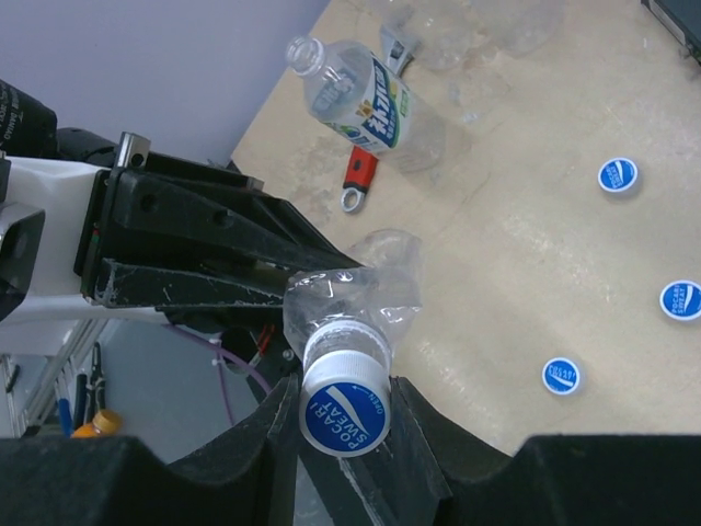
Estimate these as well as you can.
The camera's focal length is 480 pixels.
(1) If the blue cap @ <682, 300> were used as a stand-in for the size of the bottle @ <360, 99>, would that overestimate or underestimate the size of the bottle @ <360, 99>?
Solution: underestimate
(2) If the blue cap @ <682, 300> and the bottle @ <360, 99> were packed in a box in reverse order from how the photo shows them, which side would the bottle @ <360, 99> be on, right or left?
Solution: right
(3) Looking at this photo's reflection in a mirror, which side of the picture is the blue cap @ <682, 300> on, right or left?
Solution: left
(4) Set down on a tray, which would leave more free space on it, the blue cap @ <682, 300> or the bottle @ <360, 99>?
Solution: the blue cap
